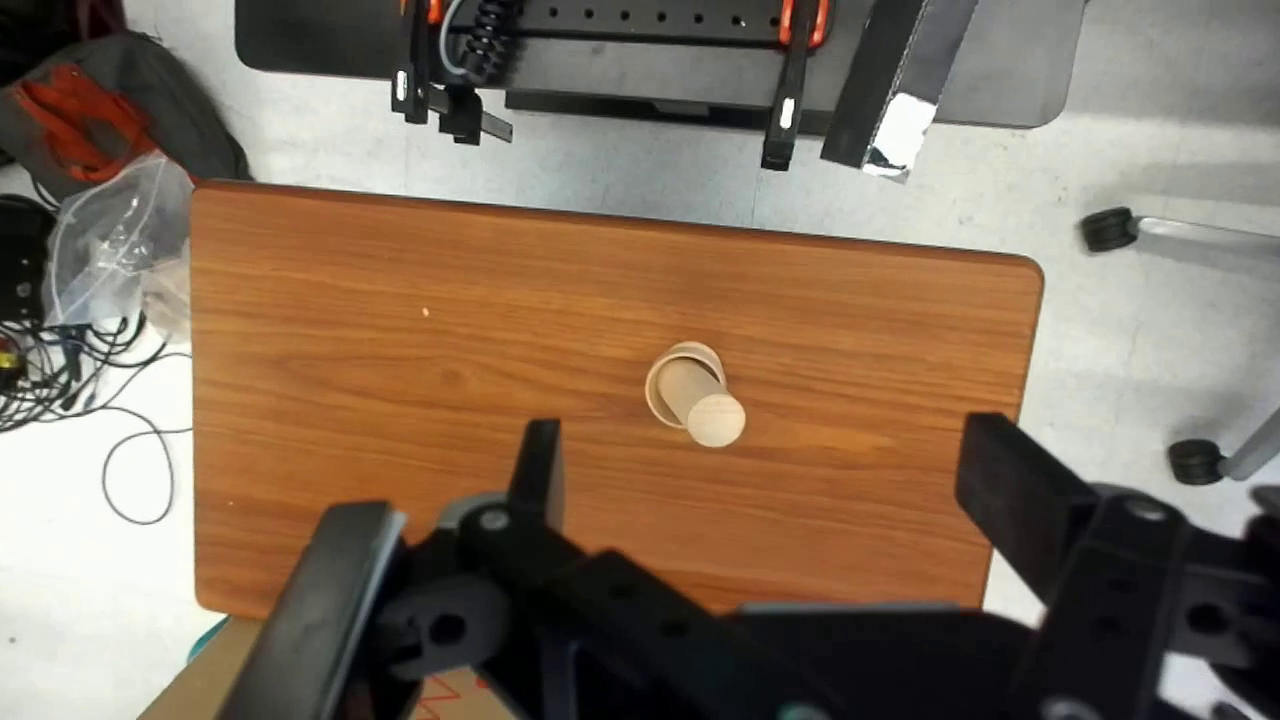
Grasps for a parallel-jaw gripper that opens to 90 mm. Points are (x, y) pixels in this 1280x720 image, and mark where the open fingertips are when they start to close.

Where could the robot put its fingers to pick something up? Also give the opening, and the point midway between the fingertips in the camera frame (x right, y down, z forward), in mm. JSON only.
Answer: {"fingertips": [[686, 350], [700, 461]], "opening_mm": 64, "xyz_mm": [31, 26, 414]}

